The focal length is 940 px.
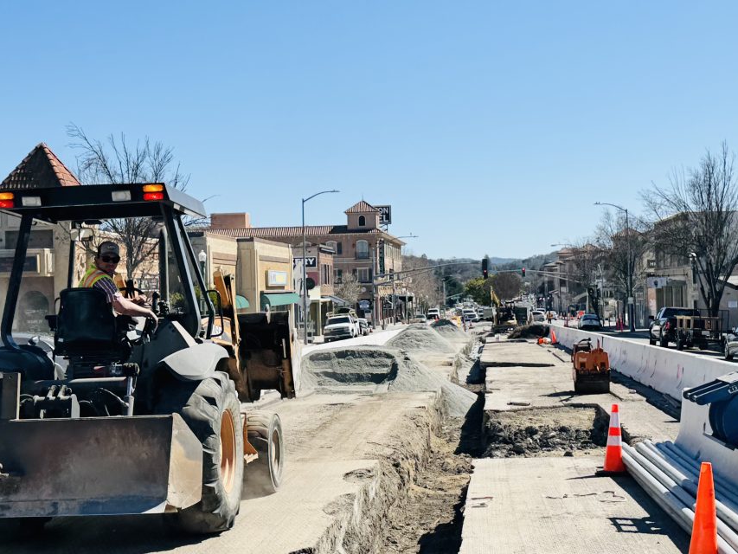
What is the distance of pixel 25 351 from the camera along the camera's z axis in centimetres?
726

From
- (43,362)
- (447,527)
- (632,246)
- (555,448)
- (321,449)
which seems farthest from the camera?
(632,246)

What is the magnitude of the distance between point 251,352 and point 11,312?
2.91 m

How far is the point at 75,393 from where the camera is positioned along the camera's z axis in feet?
21.9

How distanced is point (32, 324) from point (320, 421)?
60.0 ft

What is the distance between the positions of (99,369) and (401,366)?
19.5 m

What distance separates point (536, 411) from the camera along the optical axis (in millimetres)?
18433

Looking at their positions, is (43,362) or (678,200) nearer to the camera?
(43,362)

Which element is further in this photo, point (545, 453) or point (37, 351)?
point (545, 453)

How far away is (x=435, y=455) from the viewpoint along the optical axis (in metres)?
16.7

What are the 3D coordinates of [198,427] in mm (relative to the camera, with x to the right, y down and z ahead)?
(-1178, 1037, 6480)

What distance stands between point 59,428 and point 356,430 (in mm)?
9806

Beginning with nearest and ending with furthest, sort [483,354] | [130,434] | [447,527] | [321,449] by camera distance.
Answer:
[130,434]
[447,527]
[321,449]
[483,354]

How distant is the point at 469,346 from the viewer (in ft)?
192

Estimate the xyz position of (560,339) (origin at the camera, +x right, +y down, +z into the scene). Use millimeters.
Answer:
(10858, 3567, 53824)

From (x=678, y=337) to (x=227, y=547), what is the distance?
35350mm

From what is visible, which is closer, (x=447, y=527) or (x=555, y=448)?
(x=447, y=527)

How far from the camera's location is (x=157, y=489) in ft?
19.7

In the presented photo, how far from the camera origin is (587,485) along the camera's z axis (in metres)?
10.5

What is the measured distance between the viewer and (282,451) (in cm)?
954

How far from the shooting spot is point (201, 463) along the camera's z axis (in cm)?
637

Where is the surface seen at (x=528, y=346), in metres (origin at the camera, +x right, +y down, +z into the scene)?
(8.20, 3.59, 48.79)

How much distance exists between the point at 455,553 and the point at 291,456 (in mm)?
3808
